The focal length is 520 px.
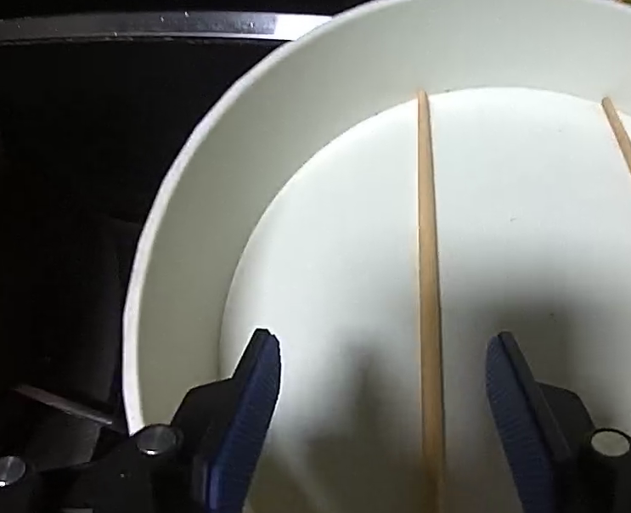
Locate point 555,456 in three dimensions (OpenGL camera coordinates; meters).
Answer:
(0.038, -0.034, -0.074)

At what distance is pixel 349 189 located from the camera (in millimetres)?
221

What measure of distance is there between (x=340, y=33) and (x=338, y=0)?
0.10 meters

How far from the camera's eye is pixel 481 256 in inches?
7.92

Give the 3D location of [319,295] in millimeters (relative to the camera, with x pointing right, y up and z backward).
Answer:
(2, -15, -200)

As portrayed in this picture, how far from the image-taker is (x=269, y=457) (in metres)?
0.17

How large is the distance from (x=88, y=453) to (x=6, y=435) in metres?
0.04

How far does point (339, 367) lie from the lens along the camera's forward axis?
0.19 m

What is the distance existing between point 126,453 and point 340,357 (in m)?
0.12

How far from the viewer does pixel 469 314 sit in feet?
0.63

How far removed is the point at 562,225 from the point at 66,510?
204mm

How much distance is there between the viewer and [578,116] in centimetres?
22.8

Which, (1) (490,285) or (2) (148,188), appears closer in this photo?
(1) (490,285)

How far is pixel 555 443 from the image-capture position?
77 mm

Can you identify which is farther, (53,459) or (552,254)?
(552,254)

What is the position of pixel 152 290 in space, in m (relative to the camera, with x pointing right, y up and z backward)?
(-0.049, -0.010, -0.150)

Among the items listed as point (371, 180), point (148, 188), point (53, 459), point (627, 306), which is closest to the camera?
point (53, 459)

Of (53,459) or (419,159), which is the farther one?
(419,159)

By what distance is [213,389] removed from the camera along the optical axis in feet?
0.33

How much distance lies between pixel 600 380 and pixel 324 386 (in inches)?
4.08

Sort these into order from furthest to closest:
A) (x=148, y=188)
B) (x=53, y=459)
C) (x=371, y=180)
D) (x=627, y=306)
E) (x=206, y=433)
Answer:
(x=148, y=188)
(x=371, y=180)
(x=627, y=306)
(x=53, y=459)
(x=206, y=433)

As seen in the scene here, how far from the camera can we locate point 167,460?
0.08m

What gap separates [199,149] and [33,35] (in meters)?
0.29
